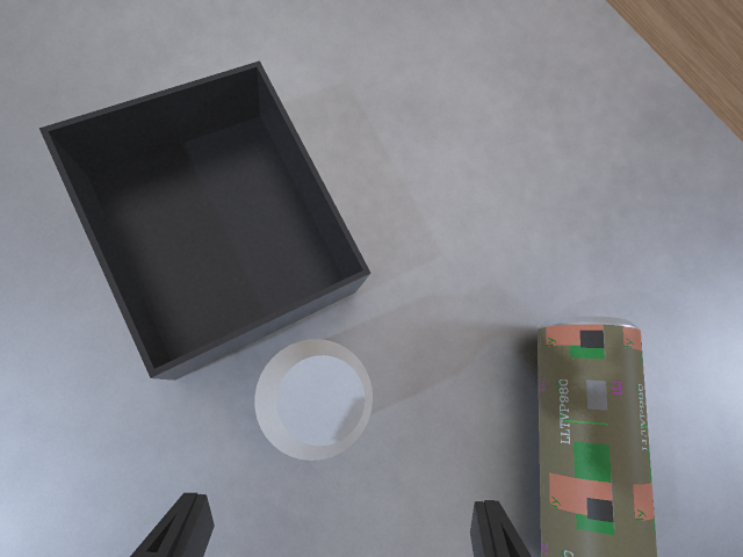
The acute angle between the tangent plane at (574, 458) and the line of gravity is 36 deg.
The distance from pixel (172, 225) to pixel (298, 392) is 5.8 inches.
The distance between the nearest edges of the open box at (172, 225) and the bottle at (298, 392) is 0.6 inches.
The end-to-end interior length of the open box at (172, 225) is 4.7 inches.
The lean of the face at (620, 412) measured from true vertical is 85 deg.
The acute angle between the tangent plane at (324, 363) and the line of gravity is 90 deg.
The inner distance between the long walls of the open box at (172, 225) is 4.0 inches.
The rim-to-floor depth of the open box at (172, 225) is 1.8 inches.
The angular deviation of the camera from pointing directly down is 17 deg.
